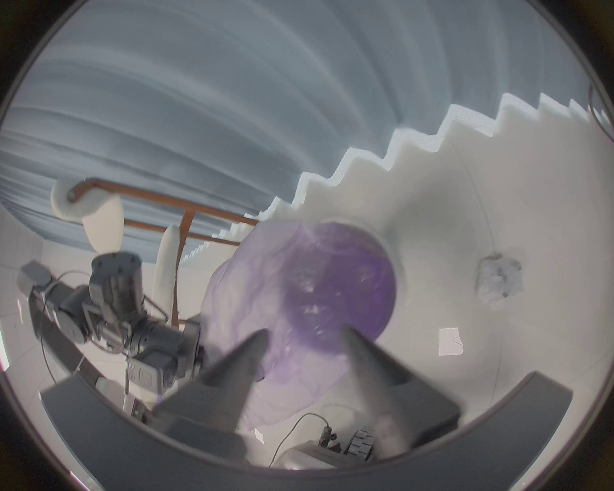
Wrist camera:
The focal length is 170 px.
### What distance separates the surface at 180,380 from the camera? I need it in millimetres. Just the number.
114

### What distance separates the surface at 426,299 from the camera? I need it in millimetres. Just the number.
337

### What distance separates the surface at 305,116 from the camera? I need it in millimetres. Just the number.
376

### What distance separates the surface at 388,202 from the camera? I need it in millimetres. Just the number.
441

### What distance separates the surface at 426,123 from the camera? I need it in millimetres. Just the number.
313

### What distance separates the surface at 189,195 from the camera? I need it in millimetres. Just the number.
572

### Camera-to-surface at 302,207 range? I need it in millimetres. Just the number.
666

